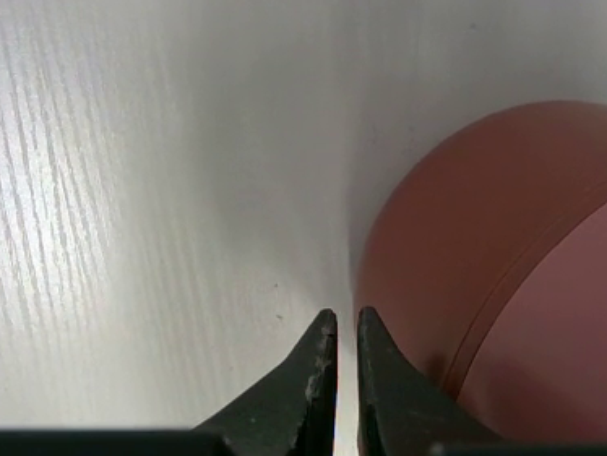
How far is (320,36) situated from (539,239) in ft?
0.341

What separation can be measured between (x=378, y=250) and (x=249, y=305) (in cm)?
5.2

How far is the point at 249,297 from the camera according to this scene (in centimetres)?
22.9

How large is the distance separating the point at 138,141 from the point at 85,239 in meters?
0.036

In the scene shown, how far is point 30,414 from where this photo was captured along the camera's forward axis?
22.5 cm

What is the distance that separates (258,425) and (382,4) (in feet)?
0.529

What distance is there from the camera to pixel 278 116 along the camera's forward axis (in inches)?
8.28

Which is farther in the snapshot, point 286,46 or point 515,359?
point 286,46

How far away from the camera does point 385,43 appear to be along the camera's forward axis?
0.210 metres

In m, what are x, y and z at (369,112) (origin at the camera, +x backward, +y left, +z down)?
(-0.217, -0.023, -0.039)

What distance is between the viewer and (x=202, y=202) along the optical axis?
0.702 feet

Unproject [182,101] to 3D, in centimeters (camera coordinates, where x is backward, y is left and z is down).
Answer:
(-20.2, 3.7, -3.9)

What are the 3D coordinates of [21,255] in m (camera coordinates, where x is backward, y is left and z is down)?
(-0.207, 0.089, 0.009)

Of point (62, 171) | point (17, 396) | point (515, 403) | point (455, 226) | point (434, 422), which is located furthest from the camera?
point (17, 396)

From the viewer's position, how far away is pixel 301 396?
98mm

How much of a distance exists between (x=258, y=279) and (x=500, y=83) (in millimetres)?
111

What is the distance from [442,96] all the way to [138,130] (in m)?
0.103

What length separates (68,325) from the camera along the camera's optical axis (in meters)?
0.218

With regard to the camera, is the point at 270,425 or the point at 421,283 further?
the point at 421,283

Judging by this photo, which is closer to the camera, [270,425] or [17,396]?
[270,425]

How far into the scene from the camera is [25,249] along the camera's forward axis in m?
0.206

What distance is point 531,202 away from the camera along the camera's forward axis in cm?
15.1

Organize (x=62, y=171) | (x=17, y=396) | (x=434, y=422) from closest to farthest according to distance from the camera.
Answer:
(x=434, y=422), (x=62, y=171), (x=17, y=396)
